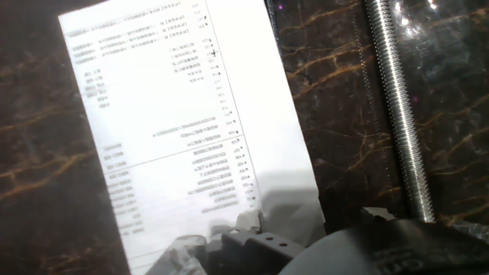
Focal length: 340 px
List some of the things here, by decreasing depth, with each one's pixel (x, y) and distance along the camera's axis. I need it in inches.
white printed paper: [189, 106]; 10.3 in
silver metal hose: [380, 15]; 10.2 in

